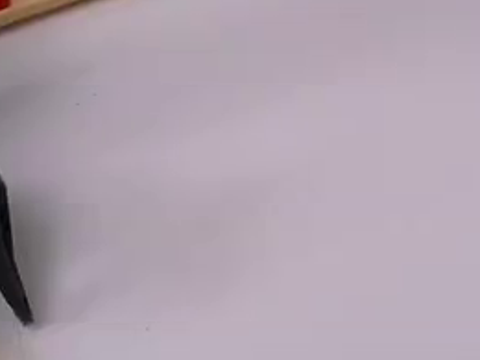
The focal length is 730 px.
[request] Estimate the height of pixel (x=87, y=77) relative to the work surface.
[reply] Around 0.0 inches
